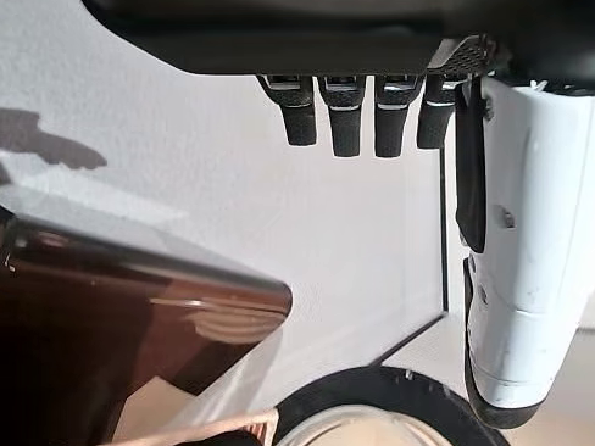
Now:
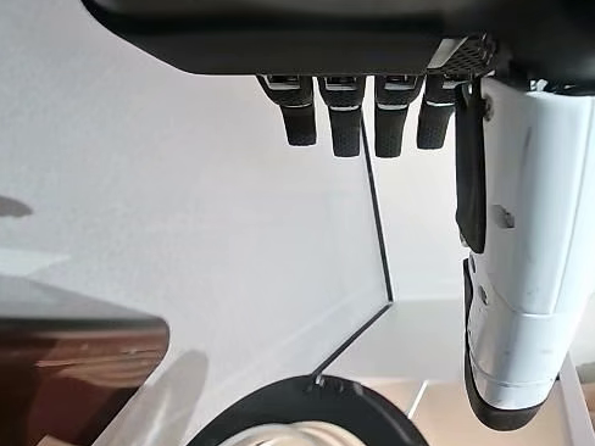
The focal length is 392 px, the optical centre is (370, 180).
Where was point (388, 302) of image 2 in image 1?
[443, 312]
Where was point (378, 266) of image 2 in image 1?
[438, 274]
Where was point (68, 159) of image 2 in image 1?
[198, 126]
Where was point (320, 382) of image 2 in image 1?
[408, 376]
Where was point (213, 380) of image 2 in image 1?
[283, 353]
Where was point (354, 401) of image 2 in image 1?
[442, 402]
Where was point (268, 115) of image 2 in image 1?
hidden
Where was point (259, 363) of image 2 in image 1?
[322, 346]
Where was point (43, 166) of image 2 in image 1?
[179, 129]
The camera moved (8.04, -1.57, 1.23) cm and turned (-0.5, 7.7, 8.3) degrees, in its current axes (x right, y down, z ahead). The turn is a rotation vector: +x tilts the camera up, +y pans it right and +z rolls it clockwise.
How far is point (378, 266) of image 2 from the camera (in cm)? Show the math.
Match in image 1: (438, 274)
Lens distortion: small
Corrected for the turn = (438, 274) rotated by (0.5, -7.7, -8.3) degrees = (397, 262)
Shift in x = 397 - 378 = 19 px
Pixels from centre = 397 - 370 = 27 px
Depth = (focal length * move right - pixels from centre * move ahead) / shift = (392 * 8.04 - 27 * 1.23) / 19 = (3151.68 - 33.21) / 19 = 3118.47 / 19 = 164.1 cm
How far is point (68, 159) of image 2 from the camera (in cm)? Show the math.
Match in image 1: (198, 126)
Lens distortion: small
Corrected for the turn = (198, 126) rotated by (0.5, -7.7, -8.3) degrees = (124, 150)
Shift in x = 124 - 68 = 56 px
Pixels from centre = 124 - 370 = -246 px
Depth = (focal length * move right - pixels from centre * move ahead) / shift = (392 * 8.04 - (-246) * 1.23) / 56 = (3151.68 - (-302.58)) / 56 = 3454.26 / 56 = 61.7 cm
